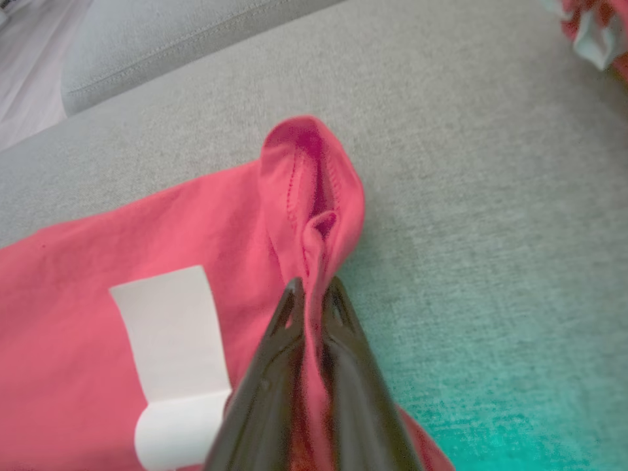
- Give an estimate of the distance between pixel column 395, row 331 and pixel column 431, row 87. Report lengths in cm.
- 10.6 cm
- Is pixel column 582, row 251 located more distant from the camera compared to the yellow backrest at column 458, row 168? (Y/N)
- not in view
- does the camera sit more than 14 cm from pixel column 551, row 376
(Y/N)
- N
